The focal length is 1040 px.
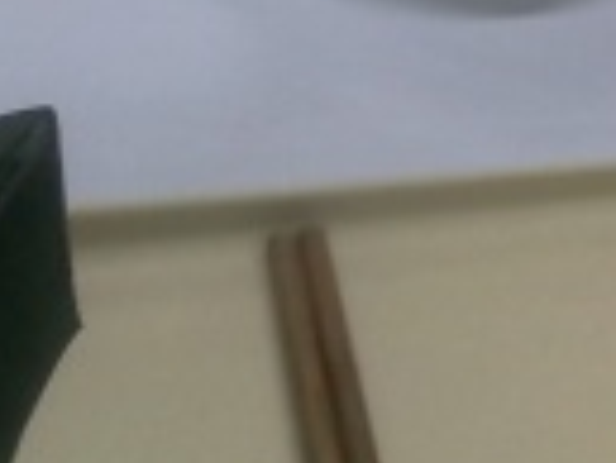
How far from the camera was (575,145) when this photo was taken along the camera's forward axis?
1.004 ft

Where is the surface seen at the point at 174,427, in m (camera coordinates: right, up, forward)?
(-0.026, -0.038, 0.212)

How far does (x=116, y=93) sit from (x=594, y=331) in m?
0.135

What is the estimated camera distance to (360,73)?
298 mm

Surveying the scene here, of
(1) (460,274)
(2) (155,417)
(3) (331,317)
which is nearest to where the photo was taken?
(2) (155,417)

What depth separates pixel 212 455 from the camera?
8.31 inches

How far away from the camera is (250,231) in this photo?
0.243 meters

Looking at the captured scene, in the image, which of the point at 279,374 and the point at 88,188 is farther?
the point at 88,188

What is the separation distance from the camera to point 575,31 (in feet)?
1.118

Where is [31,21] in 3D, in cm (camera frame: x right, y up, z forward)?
(-7.4, 5.6, 27.5)

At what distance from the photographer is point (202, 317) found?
0.228 meters

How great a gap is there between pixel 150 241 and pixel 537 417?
0.096 metres

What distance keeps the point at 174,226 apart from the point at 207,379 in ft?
0.117

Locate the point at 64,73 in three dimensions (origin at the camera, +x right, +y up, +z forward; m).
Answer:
(-0.063, 0.041, 0.266)

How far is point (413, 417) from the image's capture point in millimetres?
230

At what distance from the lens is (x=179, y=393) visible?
217 millimetres

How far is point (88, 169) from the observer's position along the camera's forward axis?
0.822 ft

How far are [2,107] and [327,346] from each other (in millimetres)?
99

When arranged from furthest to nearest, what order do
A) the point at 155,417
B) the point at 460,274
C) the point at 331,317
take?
the point at 460,274, the point at 331,317, the point at 155,417
